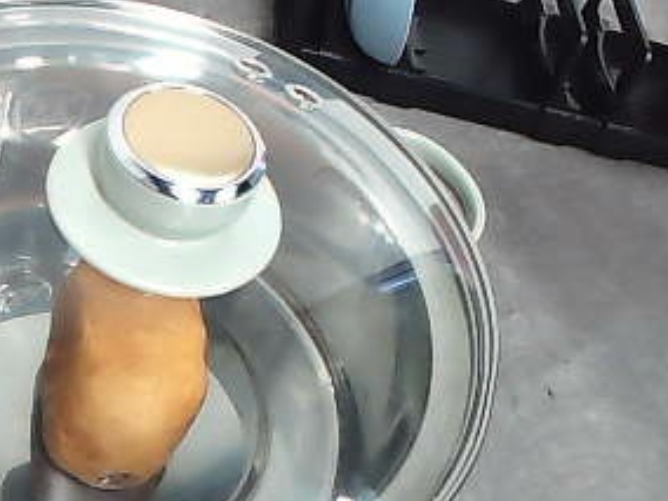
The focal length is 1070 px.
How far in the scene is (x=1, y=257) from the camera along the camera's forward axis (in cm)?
42.8

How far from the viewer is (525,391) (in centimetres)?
55.0

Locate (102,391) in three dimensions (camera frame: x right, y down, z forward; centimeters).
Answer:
(-7.7, 4.7, 35.2)

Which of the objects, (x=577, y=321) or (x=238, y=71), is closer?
(x=238, y=71)

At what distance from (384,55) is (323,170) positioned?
0.723ft

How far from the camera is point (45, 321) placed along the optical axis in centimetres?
44.2

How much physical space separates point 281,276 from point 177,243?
0.528ft

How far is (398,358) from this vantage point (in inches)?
16.03

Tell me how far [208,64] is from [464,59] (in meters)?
0.328

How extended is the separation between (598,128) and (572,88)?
33 mm

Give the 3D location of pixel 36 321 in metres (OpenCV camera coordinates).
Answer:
(-0.123, 0.029, 0.439)

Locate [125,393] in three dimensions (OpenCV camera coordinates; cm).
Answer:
(-6.9, 4.8, 35.2)

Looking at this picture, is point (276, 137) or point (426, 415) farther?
point (276, 137)

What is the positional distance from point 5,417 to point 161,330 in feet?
0.298

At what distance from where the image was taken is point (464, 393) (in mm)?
362

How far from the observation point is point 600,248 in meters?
0.643

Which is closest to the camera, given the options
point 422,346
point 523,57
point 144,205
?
point 144,205

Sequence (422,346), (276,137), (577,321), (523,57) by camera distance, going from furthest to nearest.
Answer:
(523,57) → (577,321) → (276,137) → (422,346)

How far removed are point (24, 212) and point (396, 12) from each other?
0.250 meters

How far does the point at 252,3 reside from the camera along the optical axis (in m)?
0.683

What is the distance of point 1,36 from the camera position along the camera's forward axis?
383 mm

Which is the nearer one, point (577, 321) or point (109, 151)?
point (109, 151)

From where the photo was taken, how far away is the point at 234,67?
41.1 centimetres
